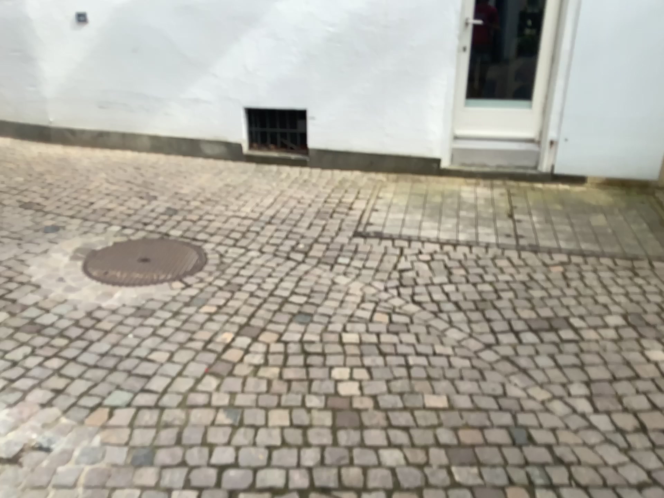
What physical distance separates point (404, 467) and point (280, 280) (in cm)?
153

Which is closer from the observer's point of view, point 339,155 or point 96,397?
point 96,397

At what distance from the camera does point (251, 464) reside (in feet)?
6.18

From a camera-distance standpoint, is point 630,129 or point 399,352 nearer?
point 399,352

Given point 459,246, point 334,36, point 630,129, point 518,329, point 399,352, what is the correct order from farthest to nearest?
point 334,36
point 630,129
point 459,246
point 518,329
point 399,352

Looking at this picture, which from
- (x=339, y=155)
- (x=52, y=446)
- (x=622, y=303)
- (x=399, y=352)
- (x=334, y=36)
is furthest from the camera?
(x=339, y=155)

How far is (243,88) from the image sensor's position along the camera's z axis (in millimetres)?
4941

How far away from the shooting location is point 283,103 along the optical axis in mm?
4887

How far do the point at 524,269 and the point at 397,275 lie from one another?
30.4 inches

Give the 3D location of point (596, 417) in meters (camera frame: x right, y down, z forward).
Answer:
(1.08, 0.67, 2.18)

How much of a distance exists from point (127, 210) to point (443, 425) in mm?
2993

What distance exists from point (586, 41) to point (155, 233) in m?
3.45

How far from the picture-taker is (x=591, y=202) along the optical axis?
13.8 ft

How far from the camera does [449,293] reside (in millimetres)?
3086

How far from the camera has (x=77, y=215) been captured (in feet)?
13.2

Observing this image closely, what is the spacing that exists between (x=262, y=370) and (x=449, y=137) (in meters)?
3.05

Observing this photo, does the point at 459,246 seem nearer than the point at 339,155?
Yes

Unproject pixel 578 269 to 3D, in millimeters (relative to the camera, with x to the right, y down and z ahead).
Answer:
(1519, 123, 3303)

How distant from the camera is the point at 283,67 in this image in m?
4.76

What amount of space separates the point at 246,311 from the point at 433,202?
6.57 ft

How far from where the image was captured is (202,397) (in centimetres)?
219

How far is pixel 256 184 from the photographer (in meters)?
4.64

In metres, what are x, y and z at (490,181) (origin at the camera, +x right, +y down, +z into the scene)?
(1.37, -0.57, 4.59)
